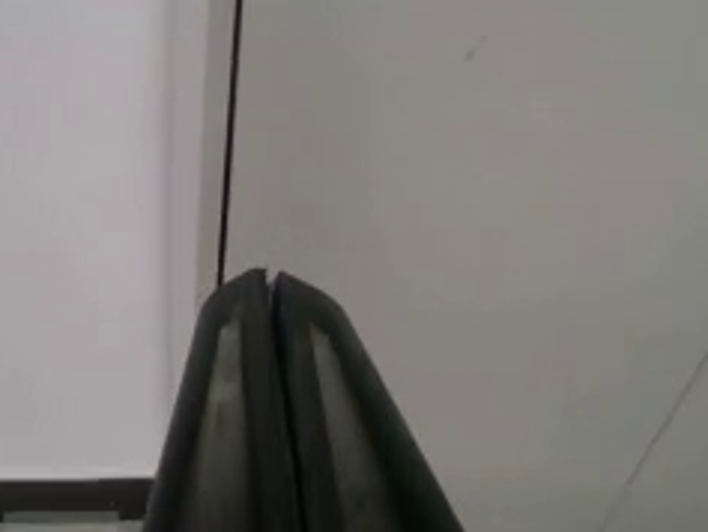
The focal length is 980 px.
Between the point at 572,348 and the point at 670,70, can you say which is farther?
the point at 572,348

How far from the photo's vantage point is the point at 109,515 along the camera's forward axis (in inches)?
35.60

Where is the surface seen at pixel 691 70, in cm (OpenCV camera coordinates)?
(11.2, -6.6, 36.0)

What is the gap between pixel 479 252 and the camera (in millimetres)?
400

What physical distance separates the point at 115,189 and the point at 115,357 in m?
0.169

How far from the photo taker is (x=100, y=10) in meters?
0.577

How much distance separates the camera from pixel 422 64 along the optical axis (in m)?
0.333

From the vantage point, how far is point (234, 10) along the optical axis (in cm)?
30.7

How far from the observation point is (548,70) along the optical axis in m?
0.347

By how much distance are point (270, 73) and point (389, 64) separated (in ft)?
0.129

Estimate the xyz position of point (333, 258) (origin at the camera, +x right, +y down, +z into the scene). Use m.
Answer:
(-0.010, -0.002, 0.383)

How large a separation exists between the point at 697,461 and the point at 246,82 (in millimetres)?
347

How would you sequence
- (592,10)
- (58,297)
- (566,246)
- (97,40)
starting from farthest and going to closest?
1. (58,297)
2. (97,40)
3. (566,246)
4. (592,10)

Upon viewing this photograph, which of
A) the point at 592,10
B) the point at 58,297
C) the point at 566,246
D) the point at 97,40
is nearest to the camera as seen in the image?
the point at 592,10

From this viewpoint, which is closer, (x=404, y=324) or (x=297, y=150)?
(x=297, y=150)

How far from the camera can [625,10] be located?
33.8 centimetres

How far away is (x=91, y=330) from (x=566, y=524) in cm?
38.5

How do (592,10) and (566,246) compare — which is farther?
(566,246)

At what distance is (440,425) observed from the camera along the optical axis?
0.474m

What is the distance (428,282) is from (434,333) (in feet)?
0.104

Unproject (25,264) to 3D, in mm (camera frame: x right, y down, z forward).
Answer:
(-243, -2, 689)

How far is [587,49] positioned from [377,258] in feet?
0.346

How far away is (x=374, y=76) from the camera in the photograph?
1.091ft
